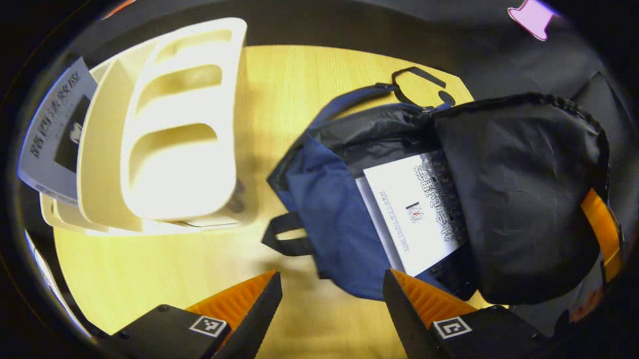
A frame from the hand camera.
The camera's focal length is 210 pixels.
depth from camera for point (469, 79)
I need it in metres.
0.399 m from the camera.
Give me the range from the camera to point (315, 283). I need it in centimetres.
About 24.4 cm.
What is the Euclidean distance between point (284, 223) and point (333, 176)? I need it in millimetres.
Straight line: 91 mm.
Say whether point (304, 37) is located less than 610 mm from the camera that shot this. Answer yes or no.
Yes.
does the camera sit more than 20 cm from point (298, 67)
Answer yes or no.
Yes.
